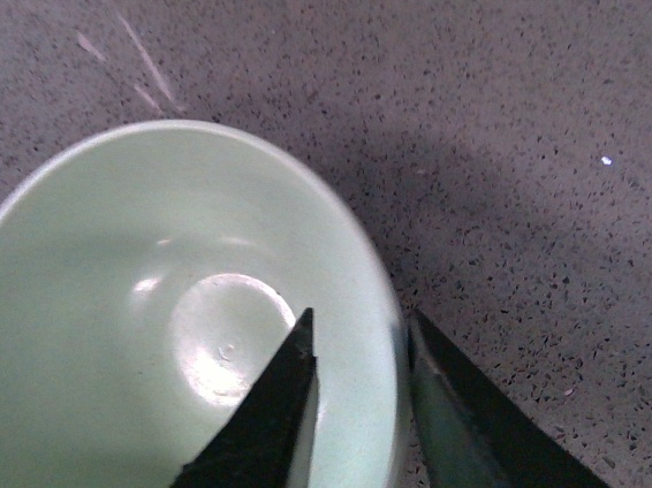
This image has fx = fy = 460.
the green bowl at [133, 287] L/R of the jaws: Left.
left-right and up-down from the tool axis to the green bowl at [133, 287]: 72 mm left / 33 mm down.
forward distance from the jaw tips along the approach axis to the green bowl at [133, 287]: 52 mm.
